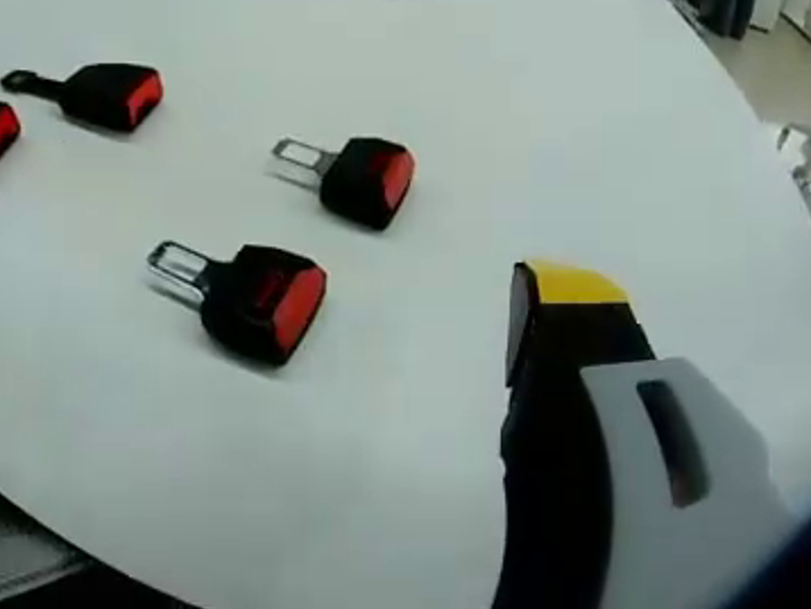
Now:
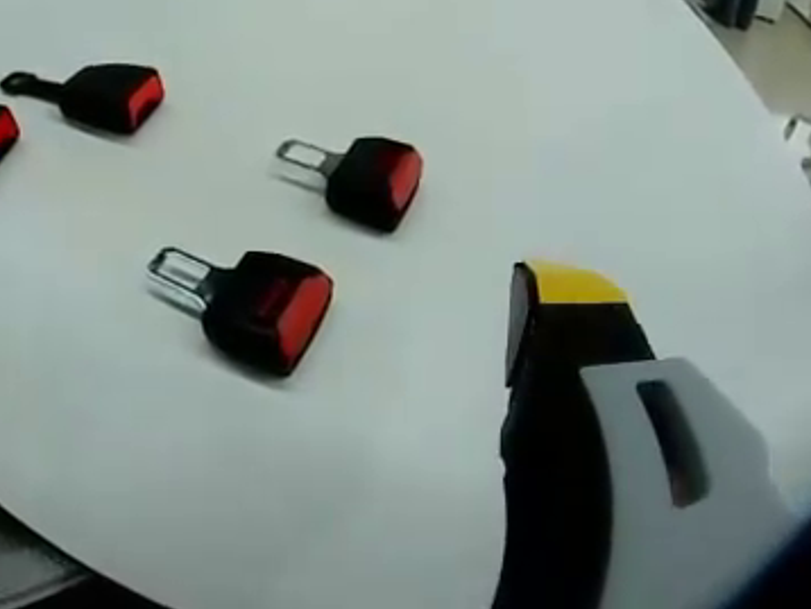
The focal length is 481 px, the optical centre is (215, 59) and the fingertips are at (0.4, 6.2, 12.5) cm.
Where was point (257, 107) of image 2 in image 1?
[254, 106]
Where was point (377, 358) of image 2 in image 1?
[371, 351]
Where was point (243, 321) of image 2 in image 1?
[241, 312]
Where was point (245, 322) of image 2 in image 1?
[243, 314]
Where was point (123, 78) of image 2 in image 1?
[123, 77]
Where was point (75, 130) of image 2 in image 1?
[76, 127]
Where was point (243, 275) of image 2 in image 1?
[240, 268]
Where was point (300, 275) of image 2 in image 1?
[295, 268]
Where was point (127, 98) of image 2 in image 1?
[127, 97]
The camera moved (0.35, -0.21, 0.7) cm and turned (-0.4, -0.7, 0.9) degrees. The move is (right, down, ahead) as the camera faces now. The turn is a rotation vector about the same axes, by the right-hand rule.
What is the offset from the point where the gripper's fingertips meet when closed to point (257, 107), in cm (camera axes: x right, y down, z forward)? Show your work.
In image 1: (254, 106)
Lens distortion: small
With the camera's turn undone = (254, 106) rotated by (0.4, 0.7, -0.9) degrees = (261, 102)
Disparity in y = 102 - 107 = -5 px, too small to triangulate
Depth ≈ 35.6 cm
Right of the camera = (x - centre x) * depth / focal length = (257 - 215) * 35.6 / 481 = 3.1 cm
Down from the camera = (y - centre y) * depth / focal length = (107 - 59) * 35.6 / 481 = 3.6 cm
From the fingertips = (right, down, depth) - fingertips = (3.1, 3.6, 35.6) - (0.4, 6.2, 12.5) = (2.7, -2.6, 23.1) cm
Between the fingers? no
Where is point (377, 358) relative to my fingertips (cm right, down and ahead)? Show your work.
In image 1: (371, 351)
Lens distortion: too large to triangulate
Depth ≈ 17.7 cm
Right of the camera ≈ 7.3 cm
Down from the camera ≈ 13.5 cm
From the fingertips = (right, down, depth) - fingertips = (7.3, 13.5, 17.7) - (0.4, 6.2, 12.5) = (6.9, 7.3, 5.2) cm
Between the fingers? no
